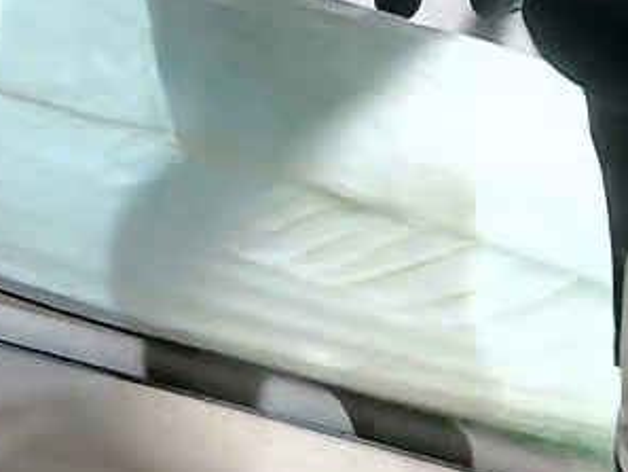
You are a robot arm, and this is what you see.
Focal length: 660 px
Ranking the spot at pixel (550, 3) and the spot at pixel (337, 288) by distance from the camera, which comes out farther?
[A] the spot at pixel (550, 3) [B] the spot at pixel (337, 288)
[B]
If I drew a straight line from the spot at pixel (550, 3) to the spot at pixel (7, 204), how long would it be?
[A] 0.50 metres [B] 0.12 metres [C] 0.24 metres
[B]
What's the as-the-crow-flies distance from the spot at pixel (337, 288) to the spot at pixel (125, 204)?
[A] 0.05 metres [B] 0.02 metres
[A]
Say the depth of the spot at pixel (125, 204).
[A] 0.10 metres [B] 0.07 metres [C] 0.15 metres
[C]
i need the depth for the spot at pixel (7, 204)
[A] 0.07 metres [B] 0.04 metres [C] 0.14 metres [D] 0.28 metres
[C]
